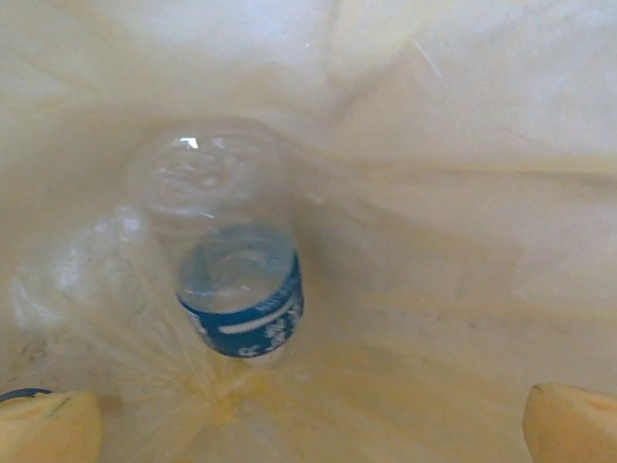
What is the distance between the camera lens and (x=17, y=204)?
0.274 meters

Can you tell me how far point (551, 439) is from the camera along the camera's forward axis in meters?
0.090

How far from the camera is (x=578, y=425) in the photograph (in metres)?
0.079

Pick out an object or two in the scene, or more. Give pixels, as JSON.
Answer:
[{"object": "blue-label bottle", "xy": [234, 259]}]

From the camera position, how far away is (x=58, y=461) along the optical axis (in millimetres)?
80

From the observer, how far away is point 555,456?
3.30 inches

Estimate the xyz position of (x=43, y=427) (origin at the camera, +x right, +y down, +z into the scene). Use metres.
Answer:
(-0.045, 0.033, 0.075)

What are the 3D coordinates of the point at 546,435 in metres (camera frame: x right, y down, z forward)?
(0.046, 0.040, 0.087)

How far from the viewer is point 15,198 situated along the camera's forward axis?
27.2 centimetres

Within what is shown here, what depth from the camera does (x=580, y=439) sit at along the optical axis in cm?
7.8

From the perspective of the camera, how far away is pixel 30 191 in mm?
273
